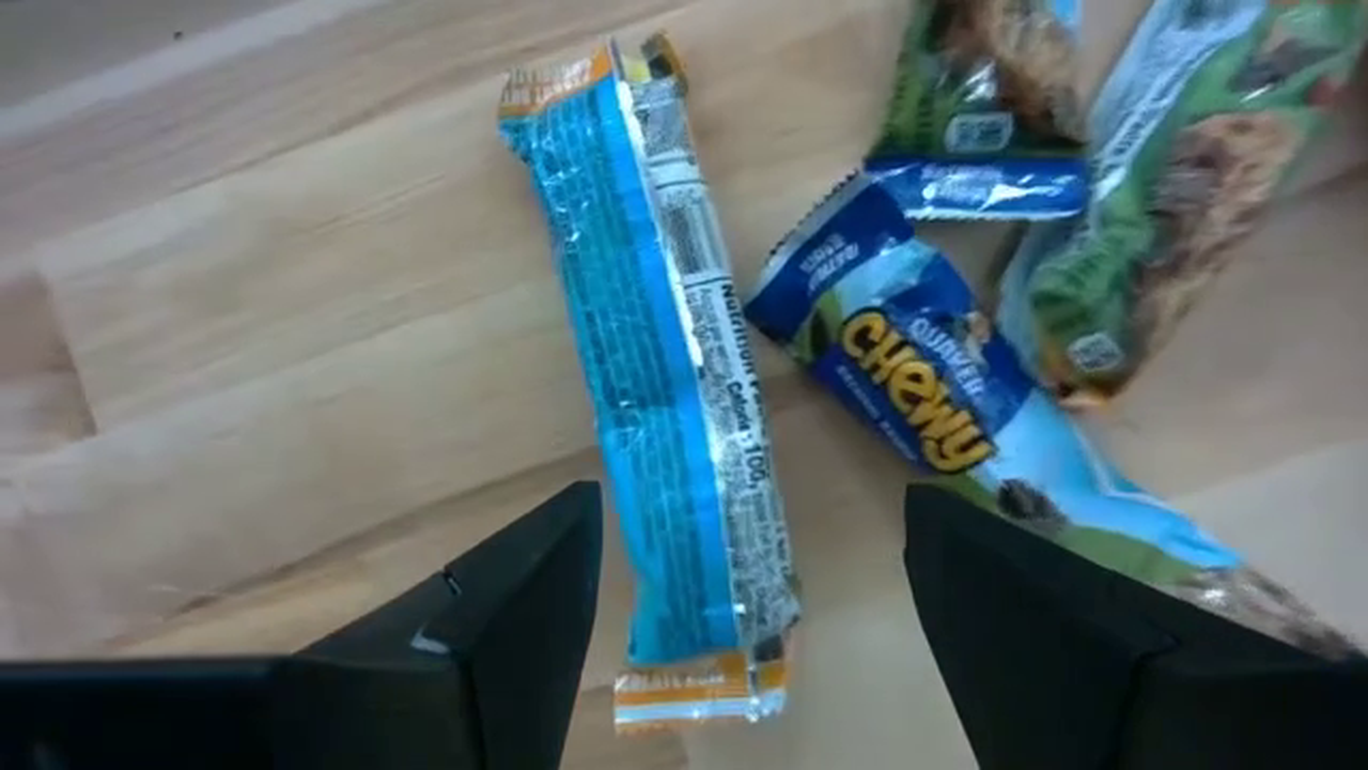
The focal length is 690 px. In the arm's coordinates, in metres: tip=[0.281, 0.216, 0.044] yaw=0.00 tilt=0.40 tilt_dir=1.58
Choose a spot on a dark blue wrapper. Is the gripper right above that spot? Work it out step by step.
Dark blue wrapper: pixel (909, 351)
Where the gripper would land: (746, 501)
Offset right in the picture ~ 0.028 m
Offset up in the picture ~ 0.026 m
Picture right, in the arm's axes = (cos(yaw), sin(yaw)) = (cos(0.00), sin(0.00)) = (1.000, 0.000)
Picture up, in the arm's axes = (-sin(yaw), cos(yaw)) = (0.000, 1.000)
Move = offset right * picture right + offset up * picture up = 0.028 * (1.000, 0.000) + 0.026 * (0.000, 1.000) = (0.028, 0.026) m
Target = tip + move = (0.281, 0.216) + (0.028, 0.026) = (0.309, 0.242) m
Distance to move = sqrt(0.028**2 + 0.026**2) = 0.038 m
Lined up (within 0.02 m)? 0.038 >= 0.02, so no
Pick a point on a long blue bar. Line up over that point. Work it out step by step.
Long blue bar: pixel (667, 482)
Where the gripper would land: (746, 501)
Offset right in the picture ~ -0.014 m
Offset up in the picture ~ 0.003 m
Picture right, in the arm's axes = (cos(yaw), sin(yaw)) = (cos(0.00), sin(0.00)) = (1.000, 0.000)
Picture up, in the arm's axes = (-sin(yaw), cos(yaw)) = (0.000, 1.000)
Move = offset right * picture right + offset up * picture up = -0.014 * (1.000, 0.000) + 0.003 * (0.000, 1.000) = (-0.014, 0.003) m
Target = tip + move = (0.281, 0.216) + (-0.014, 0.003) = (0.267, 0.219) m
Distance to move = sqrt((-0.014)**2 + 0.003**2) = 0.014 m
Lined up before the move (within 0.02 m)? 0.014 < 0.02, so yes
